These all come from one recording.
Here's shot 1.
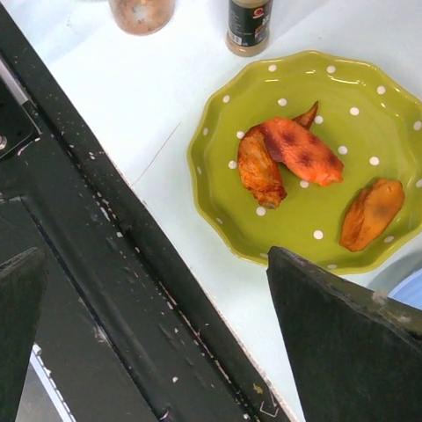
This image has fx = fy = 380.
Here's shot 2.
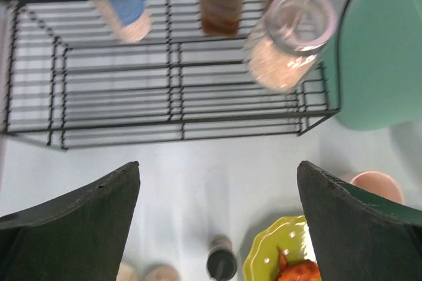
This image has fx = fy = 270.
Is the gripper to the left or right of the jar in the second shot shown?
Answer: left
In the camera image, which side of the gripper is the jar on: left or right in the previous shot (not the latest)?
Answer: left
